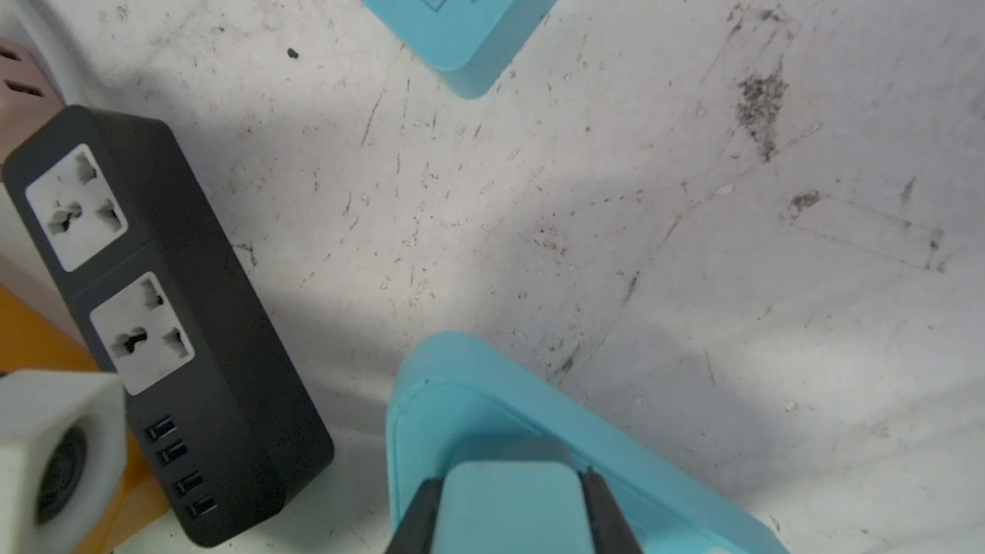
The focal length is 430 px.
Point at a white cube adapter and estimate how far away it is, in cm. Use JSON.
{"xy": [4, 466], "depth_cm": 7.5}
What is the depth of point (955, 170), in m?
0.141
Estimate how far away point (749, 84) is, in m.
0.148
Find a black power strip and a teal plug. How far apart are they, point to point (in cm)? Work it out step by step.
Black power strip: at (170, 313), depth ≈ 15.6 cm
Teal plug: at (511, 543), depth ≈ 6.7 cm
Difference across the image ≈ 12.4 cm
Depth difference = 15.6 − 6.7 = 8.9 cm
Distance = √(difference across the image² + depth difference²) = √(12.4² + 8.9²) = 15.3 cm
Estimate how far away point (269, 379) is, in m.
0.171
